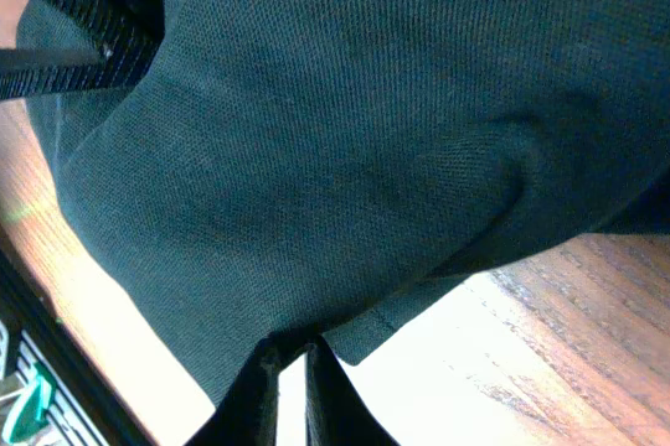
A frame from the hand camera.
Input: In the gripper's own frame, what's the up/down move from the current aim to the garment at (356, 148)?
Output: Go 46 millimeters up.
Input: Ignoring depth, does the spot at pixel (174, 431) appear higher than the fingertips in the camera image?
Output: No.
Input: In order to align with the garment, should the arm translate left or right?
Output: My answer: right.
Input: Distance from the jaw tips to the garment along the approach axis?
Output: That'd be 29 millimeters.
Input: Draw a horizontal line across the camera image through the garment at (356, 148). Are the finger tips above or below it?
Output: The finger tips appear below the garment at (356, 148) in the camera image.
